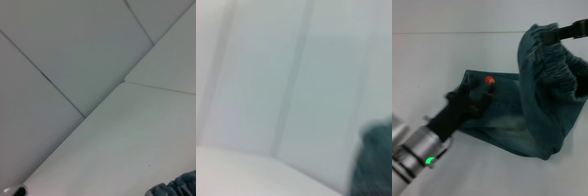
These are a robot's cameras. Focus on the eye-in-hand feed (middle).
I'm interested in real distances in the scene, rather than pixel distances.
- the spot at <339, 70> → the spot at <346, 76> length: 0.03 m
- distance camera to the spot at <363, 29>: 0.79 m
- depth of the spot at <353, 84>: 0.81 m
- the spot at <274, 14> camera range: 0.84 m
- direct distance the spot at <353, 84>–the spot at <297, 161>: 0.33 m
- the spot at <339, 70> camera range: 0.82 m
